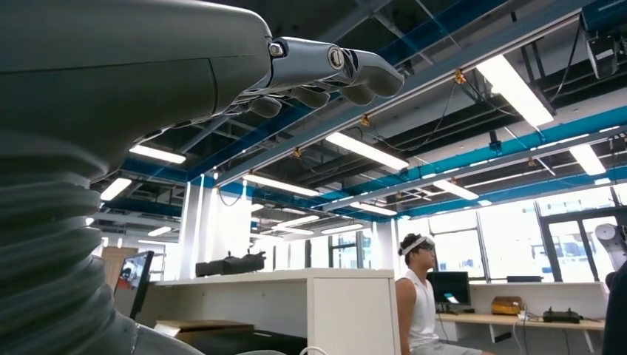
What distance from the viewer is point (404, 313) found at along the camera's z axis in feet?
6.51
